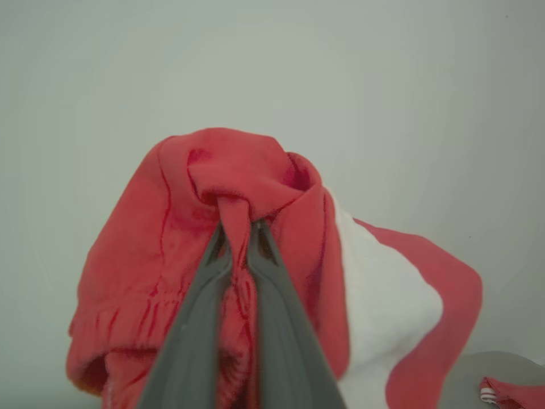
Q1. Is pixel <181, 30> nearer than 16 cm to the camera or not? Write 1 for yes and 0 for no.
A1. 0

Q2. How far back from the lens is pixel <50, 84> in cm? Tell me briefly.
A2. Roughly 31.2 cm from the viewpoint.

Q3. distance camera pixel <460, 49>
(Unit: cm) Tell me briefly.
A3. Looks like 51.2 cm.

